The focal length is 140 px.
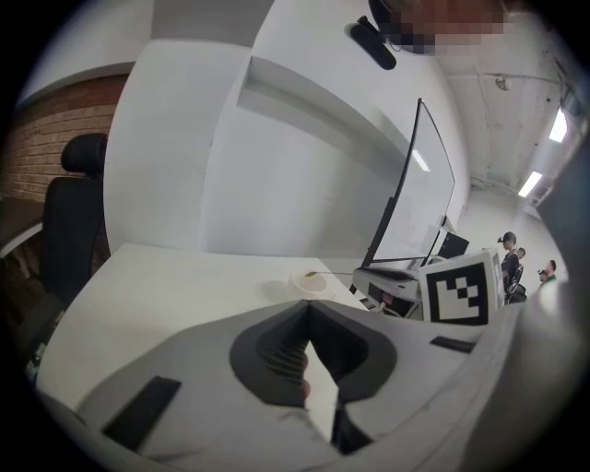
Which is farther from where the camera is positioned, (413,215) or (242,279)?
(413,215)

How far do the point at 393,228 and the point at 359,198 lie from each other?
0.346m

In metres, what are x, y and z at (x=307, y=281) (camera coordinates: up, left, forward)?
(-0.138, -0.025, 0.385)

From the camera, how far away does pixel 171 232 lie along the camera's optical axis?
0.366 m

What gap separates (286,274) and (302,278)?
12.9cm

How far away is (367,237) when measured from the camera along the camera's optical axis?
1101 millimetres

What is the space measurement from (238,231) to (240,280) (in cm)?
32.6

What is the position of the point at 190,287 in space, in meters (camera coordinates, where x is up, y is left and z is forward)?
(-0.143, 0.288, 0.302)

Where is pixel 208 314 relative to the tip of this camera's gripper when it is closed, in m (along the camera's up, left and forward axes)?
(-0.132, 0.213, 0.148)

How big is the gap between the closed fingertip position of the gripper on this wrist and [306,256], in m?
0.796

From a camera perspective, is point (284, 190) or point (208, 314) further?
point (284, 190)

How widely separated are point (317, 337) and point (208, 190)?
25.35 inches

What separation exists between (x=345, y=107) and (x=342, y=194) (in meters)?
0.488

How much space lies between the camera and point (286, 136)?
58.4cm

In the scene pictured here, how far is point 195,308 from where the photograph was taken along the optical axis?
258mm

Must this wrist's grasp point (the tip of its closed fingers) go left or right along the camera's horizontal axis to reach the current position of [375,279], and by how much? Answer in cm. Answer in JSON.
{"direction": "right", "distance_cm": 9.1}

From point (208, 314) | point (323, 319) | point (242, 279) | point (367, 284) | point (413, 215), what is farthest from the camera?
point (413, 215)

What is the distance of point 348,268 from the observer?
3.762 ft

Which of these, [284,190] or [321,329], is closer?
[321,329]

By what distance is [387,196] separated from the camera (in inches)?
40.78

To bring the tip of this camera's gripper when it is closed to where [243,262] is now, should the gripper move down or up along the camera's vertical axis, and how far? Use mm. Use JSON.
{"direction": "down", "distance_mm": 52}

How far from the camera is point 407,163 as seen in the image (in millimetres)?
561

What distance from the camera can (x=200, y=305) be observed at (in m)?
0.269

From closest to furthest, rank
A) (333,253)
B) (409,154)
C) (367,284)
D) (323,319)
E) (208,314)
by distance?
(323,319) → (367,284) → (208,314) → (409,154) → (333,253)

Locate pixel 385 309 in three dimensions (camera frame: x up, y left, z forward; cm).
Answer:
(-9.2, -10.5, 14.0)

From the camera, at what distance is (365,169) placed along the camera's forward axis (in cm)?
84.8

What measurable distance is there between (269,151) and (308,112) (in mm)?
296
